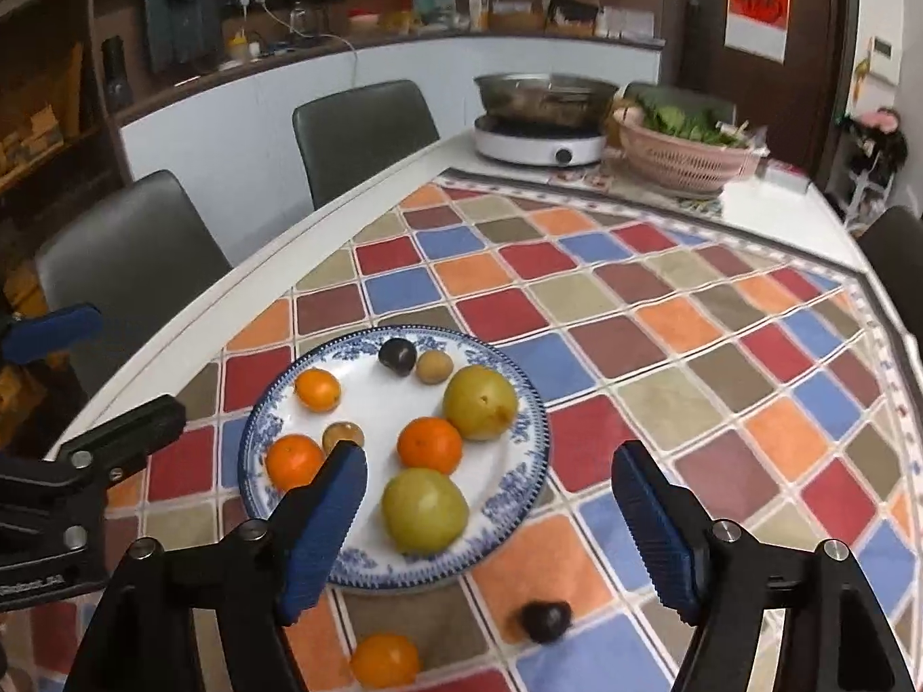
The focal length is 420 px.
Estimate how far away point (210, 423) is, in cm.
28.4
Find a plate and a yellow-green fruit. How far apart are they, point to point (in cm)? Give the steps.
Plate: pixel (500, 475), depth ≈ 24.9 cm
Yellow-green fruit: pixel (481, 399), depth ≈ 25.0 cm
Gap across the image ≈ 5.0 cm
Depth gap = 25.0 − 24.9 = 0.1 cm
Straight-line distance = √(gap across the image² + depth gap²) = √(5.0² + 0.1²) = 5.0 cm
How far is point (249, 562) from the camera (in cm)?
6.3
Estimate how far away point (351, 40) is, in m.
1.043
